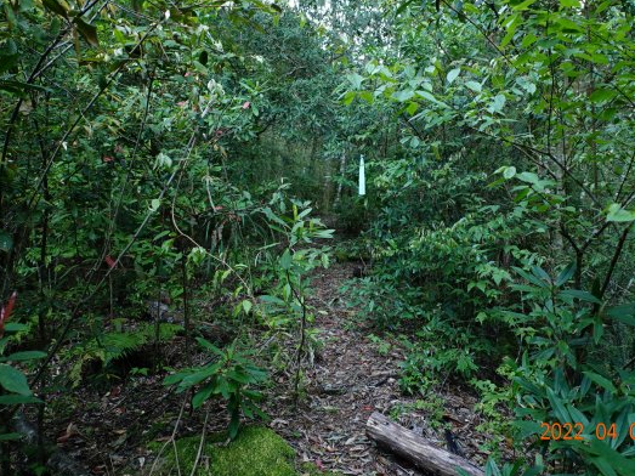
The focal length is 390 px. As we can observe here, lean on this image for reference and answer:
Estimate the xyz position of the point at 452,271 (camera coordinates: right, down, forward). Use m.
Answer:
(1.46, 0.36, 4.10)

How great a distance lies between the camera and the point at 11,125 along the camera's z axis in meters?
1.54

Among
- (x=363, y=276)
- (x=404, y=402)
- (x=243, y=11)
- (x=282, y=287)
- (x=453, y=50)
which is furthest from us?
(x=363, y=276)

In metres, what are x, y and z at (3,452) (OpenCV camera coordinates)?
(-1.41, 0.96, 1.79)

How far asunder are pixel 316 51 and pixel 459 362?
220 inches

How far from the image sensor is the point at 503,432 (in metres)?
3.00

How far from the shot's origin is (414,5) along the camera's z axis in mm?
3697

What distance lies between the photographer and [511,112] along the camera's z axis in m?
4.57

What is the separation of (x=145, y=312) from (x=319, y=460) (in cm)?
277

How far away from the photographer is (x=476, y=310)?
430cm

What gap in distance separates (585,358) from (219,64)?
95.2 inches

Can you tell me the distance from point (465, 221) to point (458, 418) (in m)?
1.83

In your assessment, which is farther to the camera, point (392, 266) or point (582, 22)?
point (392, 266)

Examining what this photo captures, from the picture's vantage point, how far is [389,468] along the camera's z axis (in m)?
2.53

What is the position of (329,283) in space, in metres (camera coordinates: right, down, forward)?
(0.21, 0.76, 6.47)

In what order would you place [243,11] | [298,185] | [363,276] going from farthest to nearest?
1. [298,185]
2. [363,276]
3. [243,11]

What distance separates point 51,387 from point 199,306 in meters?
2.56

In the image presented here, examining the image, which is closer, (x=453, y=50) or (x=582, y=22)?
(x=582, y=22)

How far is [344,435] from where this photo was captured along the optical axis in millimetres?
2799

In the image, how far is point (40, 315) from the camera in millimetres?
2030

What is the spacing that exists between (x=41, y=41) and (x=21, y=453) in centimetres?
193

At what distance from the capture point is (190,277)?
365 centimetres

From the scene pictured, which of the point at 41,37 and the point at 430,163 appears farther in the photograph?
the point at 430,163
